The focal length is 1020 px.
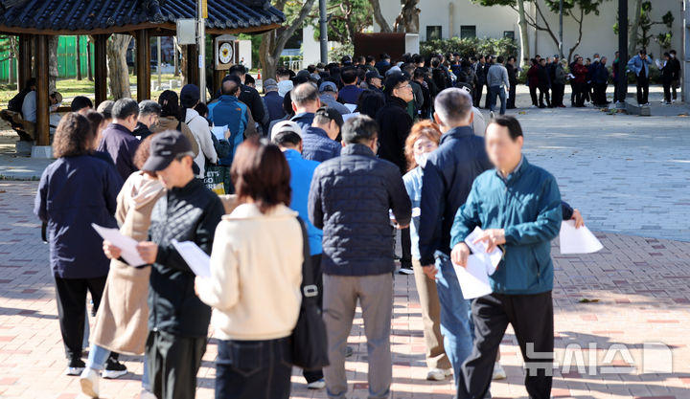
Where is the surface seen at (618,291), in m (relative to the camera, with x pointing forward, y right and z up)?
(8.61, 2.31, -0.78)

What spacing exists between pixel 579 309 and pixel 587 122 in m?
18.0

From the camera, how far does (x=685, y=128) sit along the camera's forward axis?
23375mm

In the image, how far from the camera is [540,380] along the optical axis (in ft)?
17.1

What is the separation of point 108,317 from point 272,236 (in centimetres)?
213

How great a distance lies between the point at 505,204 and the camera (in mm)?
4988

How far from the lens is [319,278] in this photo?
604cm

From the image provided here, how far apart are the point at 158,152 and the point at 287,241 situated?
3.31 feet

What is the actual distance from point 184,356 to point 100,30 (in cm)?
1427

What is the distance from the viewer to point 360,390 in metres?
6.22

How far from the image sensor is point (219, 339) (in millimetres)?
4262

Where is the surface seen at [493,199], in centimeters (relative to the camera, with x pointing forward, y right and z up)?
(504, 73, 0)

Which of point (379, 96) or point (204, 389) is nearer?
point (204, 389)

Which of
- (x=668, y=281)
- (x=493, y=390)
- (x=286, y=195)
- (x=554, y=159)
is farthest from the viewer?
(x=554, y=159)

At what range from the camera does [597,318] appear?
780 centimetres

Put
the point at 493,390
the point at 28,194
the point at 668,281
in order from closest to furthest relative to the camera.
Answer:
the point at 493,390, the point at 668,281, the point at 28,194

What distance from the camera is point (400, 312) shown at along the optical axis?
814 centimetres

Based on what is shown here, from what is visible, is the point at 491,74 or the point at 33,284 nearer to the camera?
the point at 33,284

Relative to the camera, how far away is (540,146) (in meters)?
20.0

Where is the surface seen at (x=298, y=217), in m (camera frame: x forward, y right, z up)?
(4.31, -0.20, -0.08)

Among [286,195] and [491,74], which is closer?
[286,195]

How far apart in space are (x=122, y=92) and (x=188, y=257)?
2761cm

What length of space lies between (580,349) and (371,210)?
2252mm
